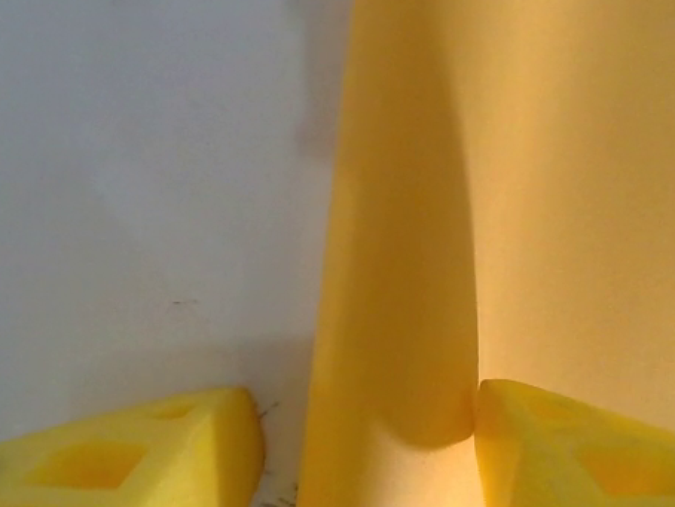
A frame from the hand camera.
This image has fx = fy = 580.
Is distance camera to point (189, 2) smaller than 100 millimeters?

Yes.

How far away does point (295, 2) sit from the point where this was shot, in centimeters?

Approx. 7.6 centimeters.

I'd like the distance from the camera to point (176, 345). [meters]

Approx. 0.086 meters.

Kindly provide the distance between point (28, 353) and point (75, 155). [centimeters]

Approx. 2.8 centimeters.

